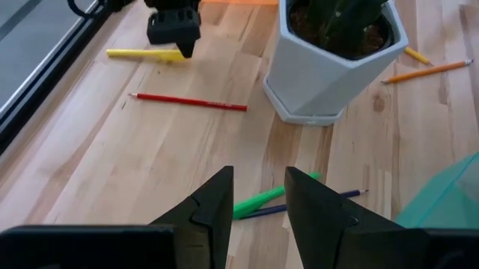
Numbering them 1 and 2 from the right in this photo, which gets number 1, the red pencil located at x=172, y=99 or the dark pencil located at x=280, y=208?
the dark pencil

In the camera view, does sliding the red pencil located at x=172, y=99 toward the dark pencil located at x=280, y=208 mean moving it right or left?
right

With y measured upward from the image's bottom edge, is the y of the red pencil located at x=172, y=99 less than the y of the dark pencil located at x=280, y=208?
no

